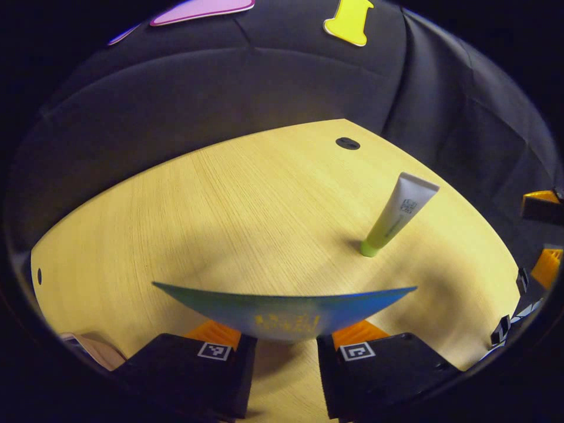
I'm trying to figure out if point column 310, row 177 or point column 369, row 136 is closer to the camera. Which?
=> Point column 310, row 177
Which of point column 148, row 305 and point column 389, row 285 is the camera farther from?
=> Point column 389, row 285
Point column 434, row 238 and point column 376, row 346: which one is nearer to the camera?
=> Point column 376, row 346
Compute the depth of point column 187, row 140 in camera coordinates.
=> About 31.9 cm
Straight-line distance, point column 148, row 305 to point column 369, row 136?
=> About 62.6 cm
